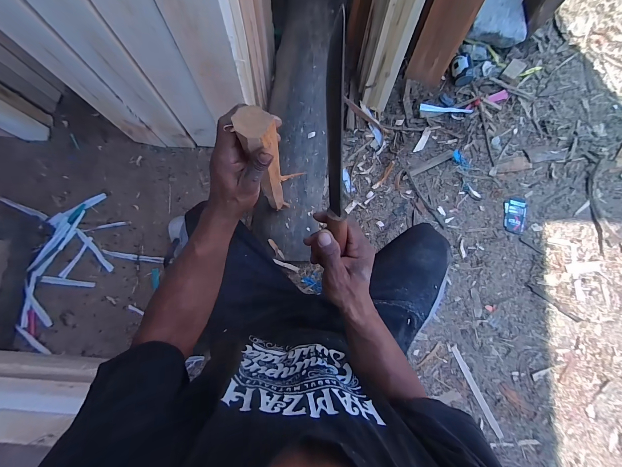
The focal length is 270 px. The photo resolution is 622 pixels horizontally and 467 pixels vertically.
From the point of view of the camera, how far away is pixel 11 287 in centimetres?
78.9

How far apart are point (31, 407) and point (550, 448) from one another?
4.419 ft

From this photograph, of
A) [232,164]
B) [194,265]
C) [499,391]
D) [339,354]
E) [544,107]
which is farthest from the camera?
[544,107]

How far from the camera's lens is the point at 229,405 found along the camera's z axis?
274 mm

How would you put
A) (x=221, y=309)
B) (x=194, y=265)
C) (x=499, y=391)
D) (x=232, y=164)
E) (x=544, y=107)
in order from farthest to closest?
(x=544, y=107), (x=499, y=391), (x=221, y=309), (x=194, y=265), (x=232, y=164)

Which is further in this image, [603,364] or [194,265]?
[603,364]

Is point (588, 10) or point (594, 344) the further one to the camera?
point (588, 10)

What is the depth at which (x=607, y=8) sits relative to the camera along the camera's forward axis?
102.0 centimetres

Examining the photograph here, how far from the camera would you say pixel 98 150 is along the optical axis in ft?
3.014

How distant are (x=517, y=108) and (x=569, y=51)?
329mm

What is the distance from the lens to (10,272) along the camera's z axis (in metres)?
0.781

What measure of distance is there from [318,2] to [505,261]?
1013mm

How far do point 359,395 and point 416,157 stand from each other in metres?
0.761

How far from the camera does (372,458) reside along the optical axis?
22.7 centimetres

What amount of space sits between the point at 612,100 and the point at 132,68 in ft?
4.878

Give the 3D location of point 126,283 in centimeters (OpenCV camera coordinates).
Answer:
(-58.6, 16.0, 84.4)

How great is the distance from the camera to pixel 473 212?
864mm

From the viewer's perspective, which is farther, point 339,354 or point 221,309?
point 221,309

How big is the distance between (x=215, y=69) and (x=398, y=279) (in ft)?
1.906

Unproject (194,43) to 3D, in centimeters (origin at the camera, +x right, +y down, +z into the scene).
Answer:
(-22.0, -35.8, 50.0)

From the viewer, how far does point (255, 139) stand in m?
0.274

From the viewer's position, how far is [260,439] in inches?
9.00

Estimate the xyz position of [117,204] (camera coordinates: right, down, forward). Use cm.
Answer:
(-65.9, -9.8, 90.6)
